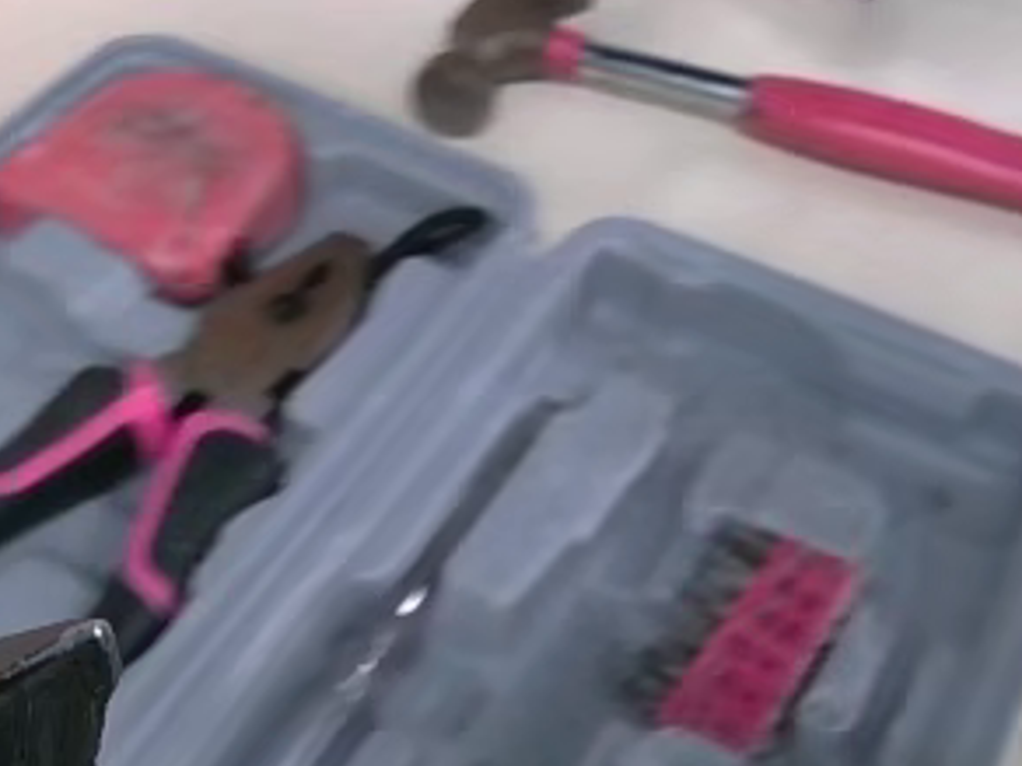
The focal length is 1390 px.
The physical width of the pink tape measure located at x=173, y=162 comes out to 6.1 centimeters.
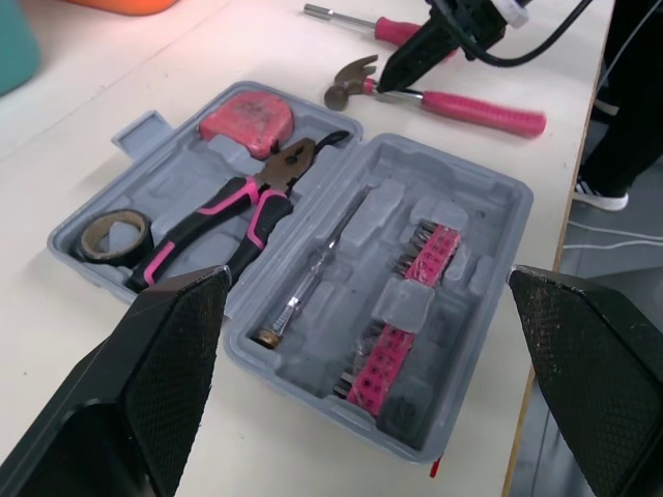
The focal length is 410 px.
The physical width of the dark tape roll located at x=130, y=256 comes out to 4.5 centimeters.
